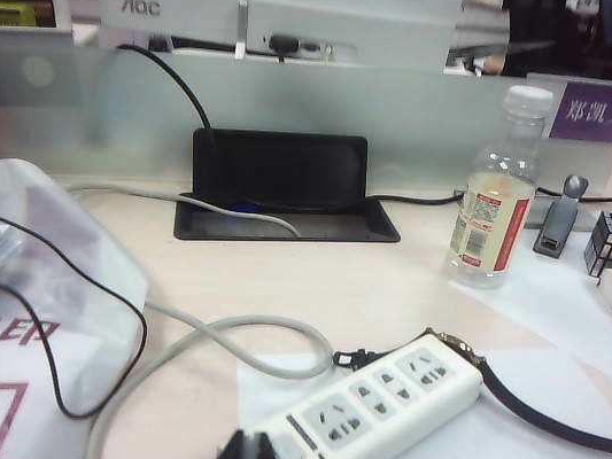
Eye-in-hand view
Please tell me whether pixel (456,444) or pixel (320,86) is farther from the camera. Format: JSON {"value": "pixel (320,86)"}
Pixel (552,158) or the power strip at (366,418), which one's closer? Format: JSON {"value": "power strip at (366,418)"}
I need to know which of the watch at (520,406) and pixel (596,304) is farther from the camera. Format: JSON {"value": "pixel (596,304)"}
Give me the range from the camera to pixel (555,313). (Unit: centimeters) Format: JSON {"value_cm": 52.7}
